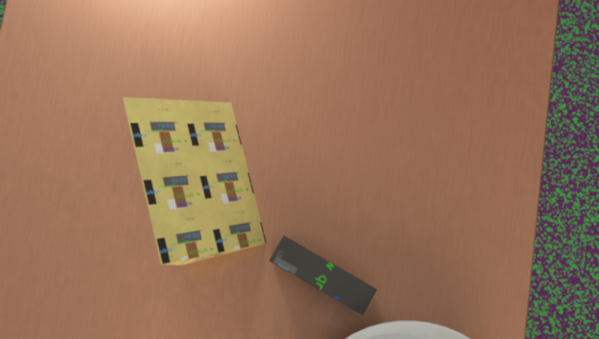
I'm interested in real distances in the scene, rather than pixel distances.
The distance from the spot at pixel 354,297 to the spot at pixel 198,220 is 6.6 inches.
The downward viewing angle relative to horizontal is 82°.
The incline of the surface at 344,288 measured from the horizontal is 0°.
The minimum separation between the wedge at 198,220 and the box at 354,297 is 0.6 inches.
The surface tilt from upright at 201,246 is 39°.
